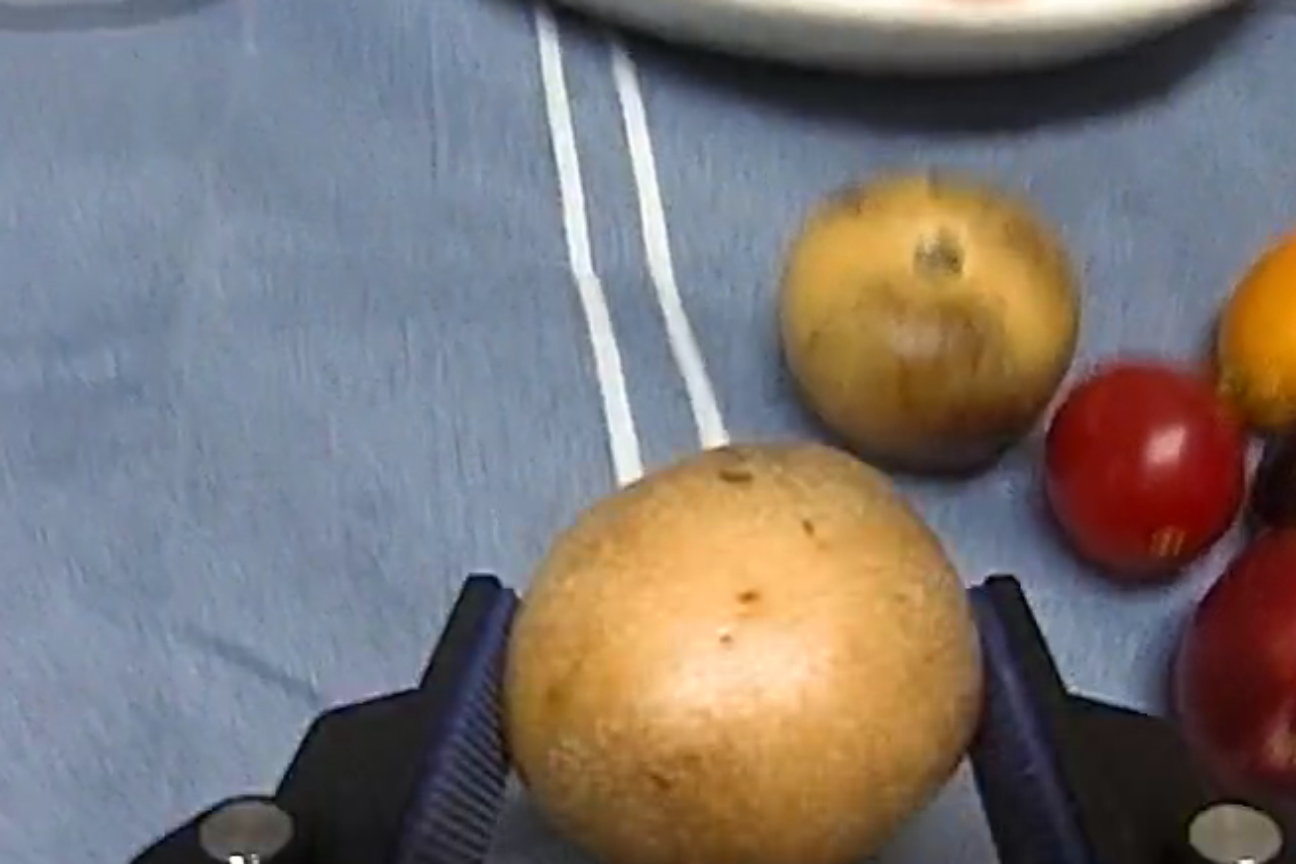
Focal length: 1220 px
Operator: Which of these two is further from the camera: the tan-brown round fruit at (x=740, y=666), the small red fruit at (x=1148, y=442)?
1: the tan-brown round fruit
2: the small red fruit
Robot: 2: the small red fruit
Operator: Determine whether the tan-brown round fruit at (x=740, y=666) is narrower than 2 cm.
1: Yes
2: No
Robot: 2: No
Operator: How far does the tan-brown round fruit at (x=740, y=666) sit from the small red fruit at (x=1148, y=442)?
1: 19 cm
2: 9 cm
Robot: 2: 9 cm
